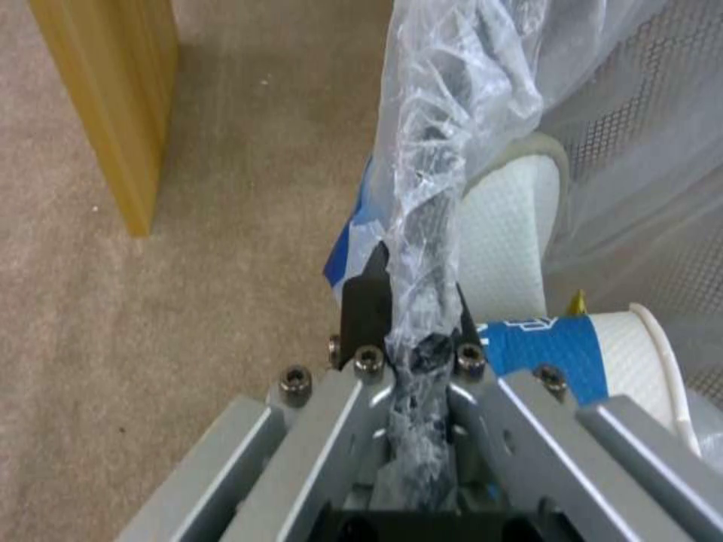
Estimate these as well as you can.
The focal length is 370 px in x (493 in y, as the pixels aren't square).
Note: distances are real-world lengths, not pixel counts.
I'm wondering how far point column 178, row 433 is from point column 148, row 478. Reply in plain English. Around 0.041 m.
Who's farther from the camera here, point column 178, row 433 or point column 389, row 367? Reply in plain English. Point column 178, row 433 lies farther out.
Who's closer to the camera, point column 286, row 68 or point column 75, row 92? Reply in plain English. The closer one is point column 75, row 92.
Report the depth value at point column 148, row 478. Reply in plain English. 0.373 m from the camera.
How far away does point column 105, row 377 sit from the point where this was shot? Reply in plain English. Around 0.417 m.
